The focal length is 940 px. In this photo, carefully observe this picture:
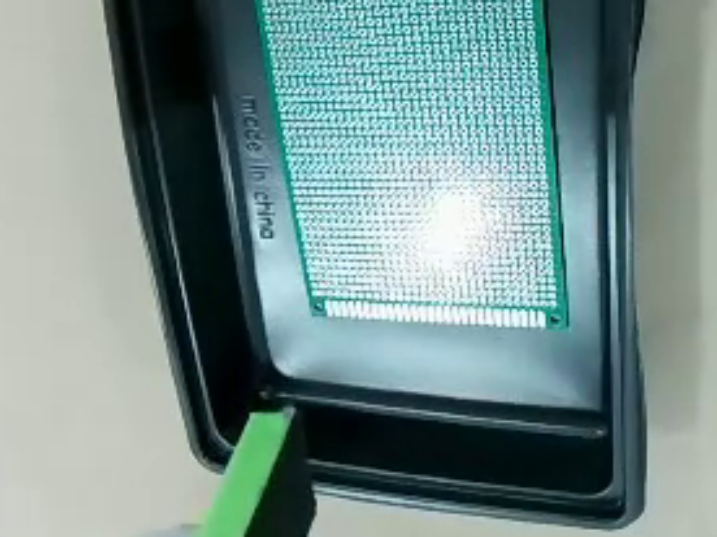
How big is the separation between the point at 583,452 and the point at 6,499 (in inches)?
11.40

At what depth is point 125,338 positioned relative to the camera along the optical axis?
331mm

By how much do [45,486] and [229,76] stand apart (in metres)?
0.23

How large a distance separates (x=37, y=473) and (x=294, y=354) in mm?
170

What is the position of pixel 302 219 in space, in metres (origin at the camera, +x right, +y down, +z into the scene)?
(-0.017, -0.014, 0.276)

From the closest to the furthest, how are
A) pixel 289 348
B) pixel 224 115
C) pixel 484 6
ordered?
pixel 484 6, pixel 224 115, pixel 289 348

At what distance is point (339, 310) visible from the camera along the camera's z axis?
0.938 feet

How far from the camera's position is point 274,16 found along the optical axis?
9.83 inches

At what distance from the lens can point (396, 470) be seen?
0.27 m

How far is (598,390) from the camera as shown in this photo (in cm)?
26.1

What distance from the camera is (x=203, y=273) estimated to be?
0.27 metres

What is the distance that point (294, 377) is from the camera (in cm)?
30.5

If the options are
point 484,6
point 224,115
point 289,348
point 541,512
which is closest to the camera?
point 484,6

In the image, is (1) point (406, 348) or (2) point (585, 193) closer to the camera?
(2) point (585, 193)

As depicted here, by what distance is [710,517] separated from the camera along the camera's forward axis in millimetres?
268

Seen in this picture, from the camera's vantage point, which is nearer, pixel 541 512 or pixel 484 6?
pixel 484 6

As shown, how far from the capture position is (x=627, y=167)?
200mm

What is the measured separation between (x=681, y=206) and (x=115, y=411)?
0.748 ft

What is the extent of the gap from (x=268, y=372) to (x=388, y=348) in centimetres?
4.5

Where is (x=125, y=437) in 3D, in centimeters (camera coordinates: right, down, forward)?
(-9.3, 6.6, 35.7)

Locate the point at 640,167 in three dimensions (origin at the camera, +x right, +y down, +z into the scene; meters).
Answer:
(0.072, -0.026, 0.228)

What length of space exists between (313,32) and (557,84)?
0.07m

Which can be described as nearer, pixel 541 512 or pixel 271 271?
pixel 541 512
